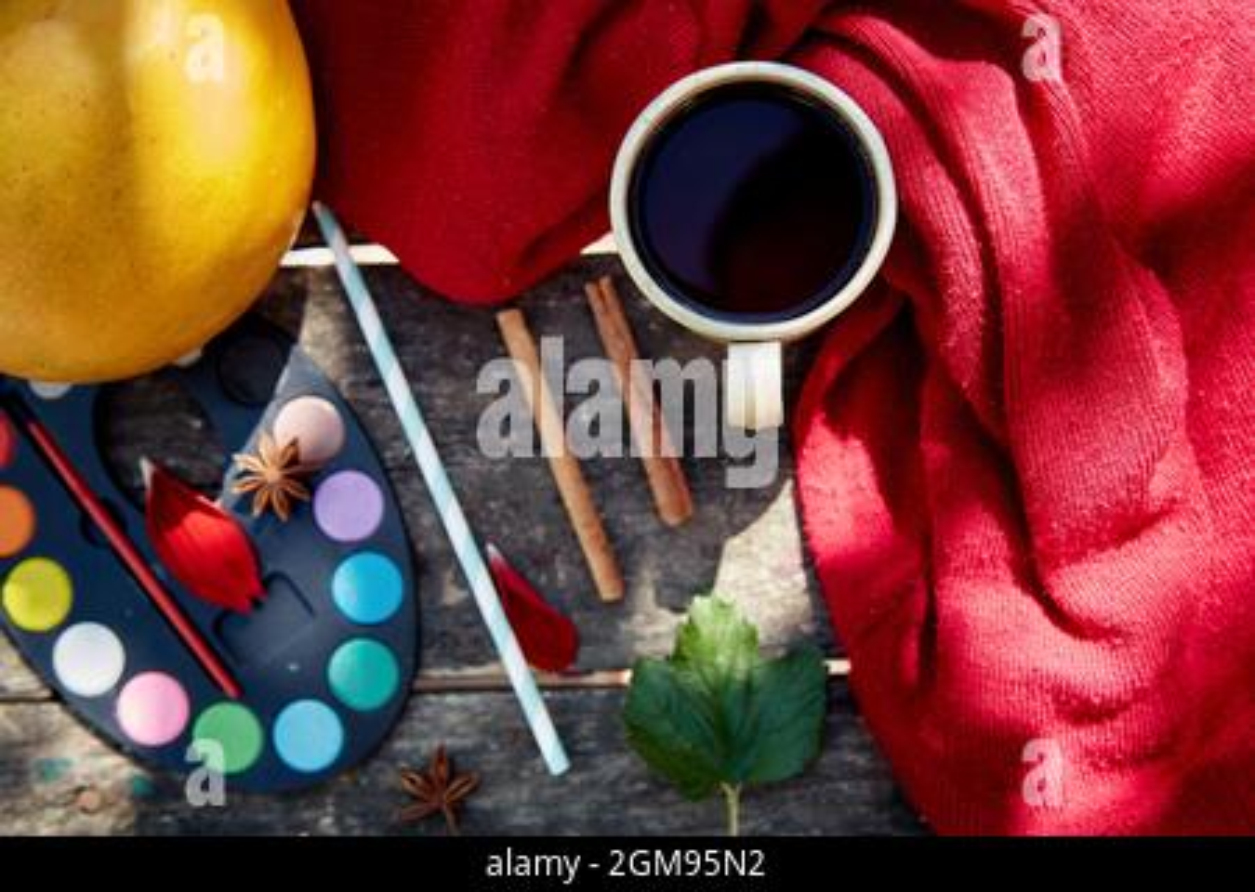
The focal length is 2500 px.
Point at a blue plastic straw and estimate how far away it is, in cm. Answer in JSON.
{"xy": [442, 494], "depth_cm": 78.4}
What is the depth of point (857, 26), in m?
0.76
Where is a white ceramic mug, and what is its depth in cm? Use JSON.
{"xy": [754, 335], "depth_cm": 72.3}
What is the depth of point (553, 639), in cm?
78.8
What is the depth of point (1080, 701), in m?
0.76
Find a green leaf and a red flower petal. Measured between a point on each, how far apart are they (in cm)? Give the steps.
Green leaf: at (726, 706), depth ≈ 77.4 cm
Red flower petal: at (202, 544), depth ≈ 78.4 cm
Offset across the image ≈ 17.1 cm
Depth offset = 78.4 - 77.4 = 1.0 cm
Total distance = √(offset across the image² + depth offset²) = √(17.1² + 1.0²) = 17.1 cm
